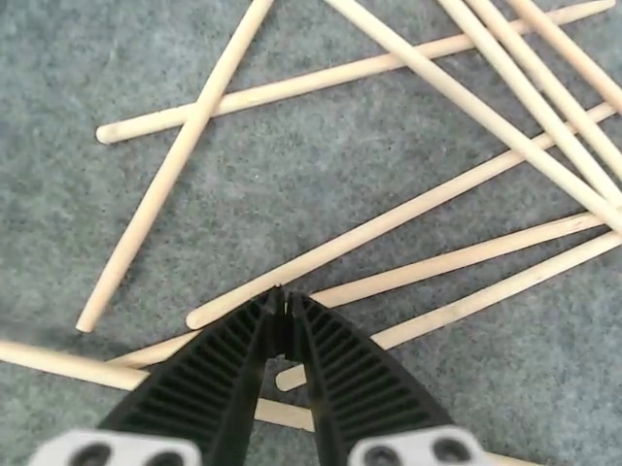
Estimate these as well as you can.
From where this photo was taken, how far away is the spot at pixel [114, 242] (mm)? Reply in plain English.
The distance from the camera to the spot at pixel [114, 242] is 138 millimeters.

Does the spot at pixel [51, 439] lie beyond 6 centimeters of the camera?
yes

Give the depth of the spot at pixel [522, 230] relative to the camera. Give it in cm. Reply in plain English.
The spot at pixel [522, 230] appears at a camera distance of 15.6 centimeters.

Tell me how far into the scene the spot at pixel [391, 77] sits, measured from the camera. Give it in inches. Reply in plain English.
Along the camera's viewing axis, the spot at pixel [391, 77] is 6.2 inches out.

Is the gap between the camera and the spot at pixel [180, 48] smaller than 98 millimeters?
no

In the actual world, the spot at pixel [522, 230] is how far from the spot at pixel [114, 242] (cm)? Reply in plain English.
Between the spot at pixel [522, 230] and the spot at pixel [114, 242], the distance is 13.7 centimeters.

